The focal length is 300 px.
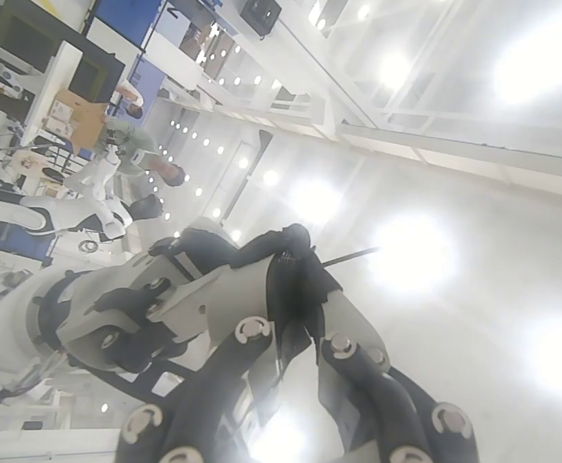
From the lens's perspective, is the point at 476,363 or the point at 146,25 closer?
the point at 476,363

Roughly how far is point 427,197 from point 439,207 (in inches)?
9.99

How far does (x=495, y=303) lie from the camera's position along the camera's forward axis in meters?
3.733

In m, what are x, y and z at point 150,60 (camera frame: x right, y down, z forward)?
(-2.312, -3.019, 6.160)

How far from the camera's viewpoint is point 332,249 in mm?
5405

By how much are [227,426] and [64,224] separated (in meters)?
2.608

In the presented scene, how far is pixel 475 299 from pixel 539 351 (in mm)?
902

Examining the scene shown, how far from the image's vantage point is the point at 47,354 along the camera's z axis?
20.2 centimetres

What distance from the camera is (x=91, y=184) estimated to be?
2.189 metres

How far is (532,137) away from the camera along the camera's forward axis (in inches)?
152.98

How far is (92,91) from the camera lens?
8.754ft

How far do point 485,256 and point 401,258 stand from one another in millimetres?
1139

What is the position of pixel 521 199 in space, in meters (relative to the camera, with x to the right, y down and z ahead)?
(3.268, -0.408, 3.966)

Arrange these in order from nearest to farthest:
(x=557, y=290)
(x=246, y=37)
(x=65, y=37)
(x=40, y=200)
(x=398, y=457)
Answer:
(x=398, y=457), (x=40, y=200), (x=65, y=37), (x=557, y=290), (x=246, y=37)

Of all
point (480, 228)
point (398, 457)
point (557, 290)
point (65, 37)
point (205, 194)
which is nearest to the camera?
point (398, 457)

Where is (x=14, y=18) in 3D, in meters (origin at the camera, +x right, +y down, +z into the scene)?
(-1.818, -1.436, 2.454)

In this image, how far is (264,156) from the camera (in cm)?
726.6

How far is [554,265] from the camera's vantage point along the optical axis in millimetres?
3507

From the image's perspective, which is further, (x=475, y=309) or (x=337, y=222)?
(x=337, y=222)

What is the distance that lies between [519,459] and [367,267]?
9.972ft

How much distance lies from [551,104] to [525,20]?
1.316 meters

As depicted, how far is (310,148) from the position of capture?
650.8cm

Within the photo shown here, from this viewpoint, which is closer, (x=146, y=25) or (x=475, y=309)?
(x=475, y=309)
